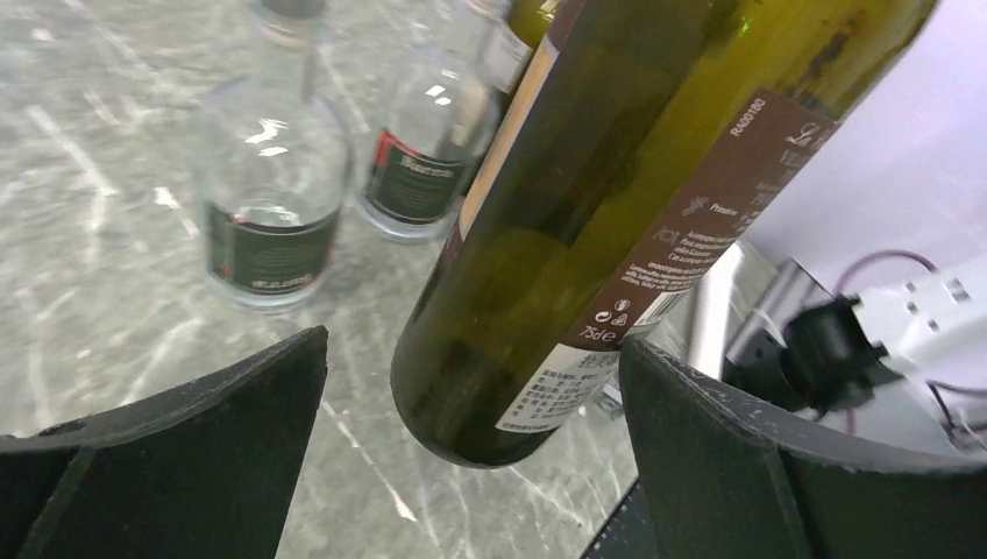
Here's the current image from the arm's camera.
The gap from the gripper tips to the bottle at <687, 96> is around 86 mm.
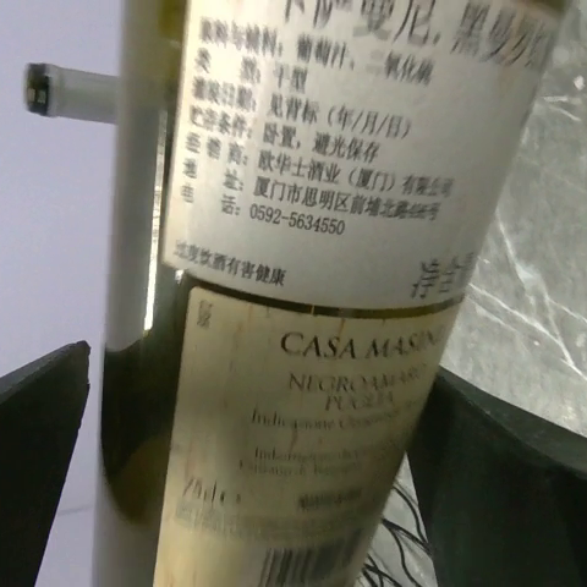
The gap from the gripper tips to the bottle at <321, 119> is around 87 mm.
